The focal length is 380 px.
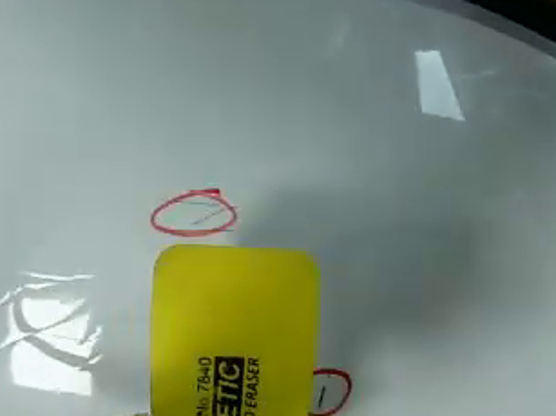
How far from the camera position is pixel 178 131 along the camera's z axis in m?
0.176

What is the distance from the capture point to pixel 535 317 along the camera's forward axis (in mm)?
193

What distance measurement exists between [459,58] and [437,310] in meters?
0.146

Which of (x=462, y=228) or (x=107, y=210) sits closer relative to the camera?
(x=107, y=210)

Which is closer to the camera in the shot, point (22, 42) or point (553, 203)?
point (22, 42)

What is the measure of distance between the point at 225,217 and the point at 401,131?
101 mm

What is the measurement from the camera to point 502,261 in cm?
19.2

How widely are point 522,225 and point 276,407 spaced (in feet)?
0.613

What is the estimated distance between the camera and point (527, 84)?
207 mm

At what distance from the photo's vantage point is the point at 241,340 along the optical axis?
9.5 centimetres

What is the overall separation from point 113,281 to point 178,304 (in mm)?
87

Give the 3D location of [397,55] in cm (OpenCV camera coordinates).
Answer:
(6.8, -8.6, 19.5)

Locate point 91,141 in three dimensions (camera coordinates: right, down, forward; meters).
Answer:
(-0.090, -0.035, 0.171)

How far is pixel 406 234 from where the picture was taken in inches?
7.31

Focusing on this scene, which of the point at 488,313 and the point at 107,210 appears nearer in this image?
the point at 107,210

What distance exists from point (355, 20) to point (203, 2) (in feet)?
0.272

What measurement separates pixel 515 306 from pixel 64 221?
0.832 ft

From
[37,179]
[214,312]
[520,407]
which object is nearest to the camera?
[214,312]

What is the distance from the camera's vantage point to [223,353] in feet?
0.307

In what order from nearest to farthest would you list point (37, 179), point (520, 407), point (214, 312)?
point (214, 312), point (37, 179), point (520, 407)

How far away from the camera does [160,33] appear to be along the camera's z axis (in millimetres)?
180

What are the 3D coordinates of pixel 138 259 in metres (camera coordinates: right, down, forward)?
(-0.065, 0.023, 0.168)

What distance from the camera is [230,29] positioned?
0.185m
